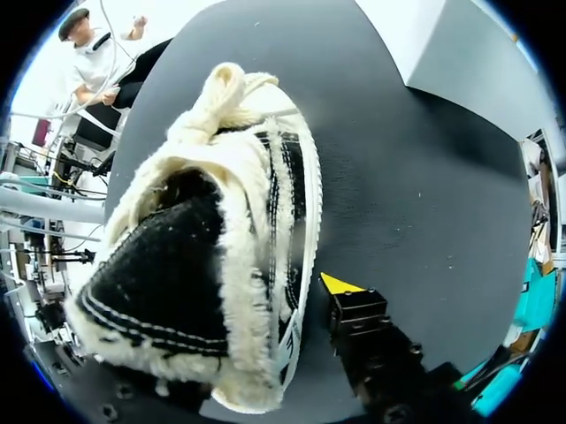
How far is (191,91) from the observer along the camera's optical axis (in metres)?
0.168

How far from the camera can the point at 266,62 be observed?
15.7cm

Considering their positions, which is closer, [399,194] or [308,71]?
[399,194]

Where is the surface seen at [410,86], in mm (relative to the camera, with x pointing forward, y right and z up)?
(131, 135, 134)

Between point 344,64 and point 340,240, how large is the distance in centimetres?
17.9

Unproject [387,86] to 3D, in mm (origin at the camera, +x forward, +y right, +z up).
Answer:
(137, 105, 127)

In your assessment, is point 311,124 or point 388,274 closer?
point 388,274

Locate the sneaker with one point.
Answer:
[194, 265]

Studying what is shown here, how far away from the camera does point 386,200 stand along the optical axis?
128 mm

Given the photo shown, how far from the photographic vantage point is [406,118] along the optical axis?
0.431ft

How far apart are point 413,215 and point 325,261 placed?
81 mm

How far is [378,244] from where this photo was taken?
0.412 feet

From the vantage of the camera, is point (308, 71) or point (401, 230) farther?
point (308, 71)

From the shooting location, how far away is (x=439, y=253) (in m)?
0.116

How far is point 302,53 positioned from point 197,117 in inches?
6.84

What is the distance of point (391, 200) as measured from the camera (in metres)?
0.128

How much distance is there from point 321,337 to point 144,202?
0.494 feet

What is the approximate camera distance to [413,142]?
0.422ft
